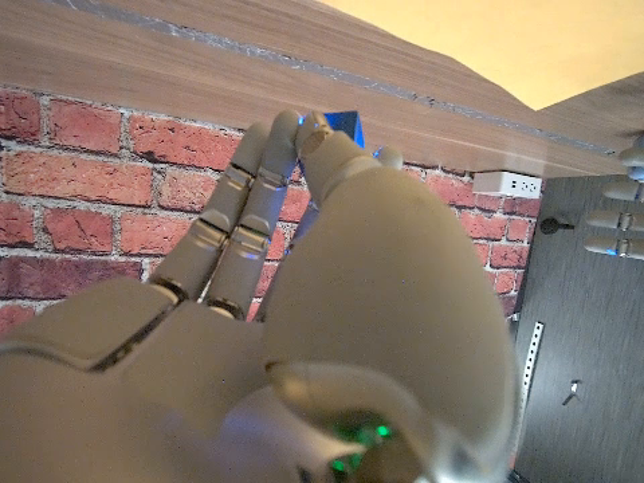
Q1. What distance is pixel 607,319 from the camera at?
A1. 152.8 centimetres

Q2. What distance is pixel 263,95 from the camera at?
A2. 35.1 centimetres

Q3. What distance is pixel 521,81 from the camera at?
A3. 26.6 centimetres

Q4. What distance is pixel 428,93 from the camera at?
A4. 31.7 centimetres

